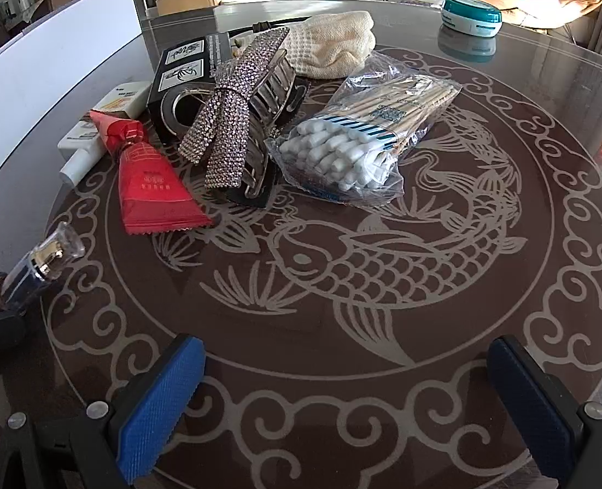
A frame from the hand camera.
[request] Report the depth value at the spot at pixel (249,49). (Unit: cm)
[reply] roughly 14.5 centimeters
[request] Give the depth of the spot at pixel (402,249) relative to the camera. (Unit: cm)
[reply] roughly 13.9 centimeters
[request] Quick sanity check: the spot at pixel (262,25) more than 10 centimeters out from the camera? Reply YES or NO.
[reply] YES
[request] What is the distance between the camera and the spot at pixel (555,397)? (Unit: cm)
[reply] roughly 6.3 centimeters
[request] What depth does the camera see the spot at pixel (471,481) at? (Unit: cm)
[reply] roughly 8.2 centimeters
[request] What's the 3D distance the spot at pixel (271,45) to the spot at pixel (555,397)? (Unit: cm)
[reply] roughly 18.0 centimeters
